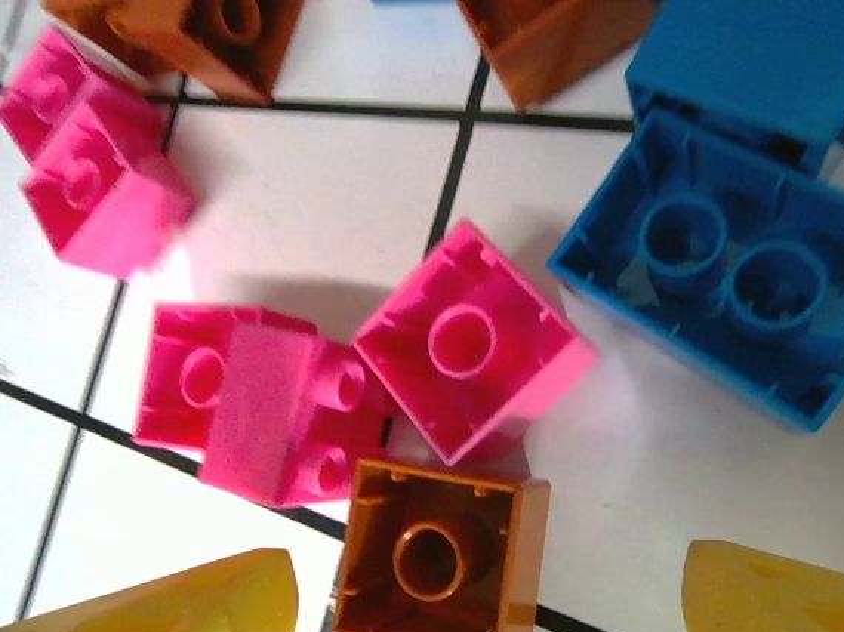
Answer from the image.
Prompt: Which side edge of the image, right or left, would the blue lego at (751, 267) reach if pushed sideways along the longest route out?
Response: left

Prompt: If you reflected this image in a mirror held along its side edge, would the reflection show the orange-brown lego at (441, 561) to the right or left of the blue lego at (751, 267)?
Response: right

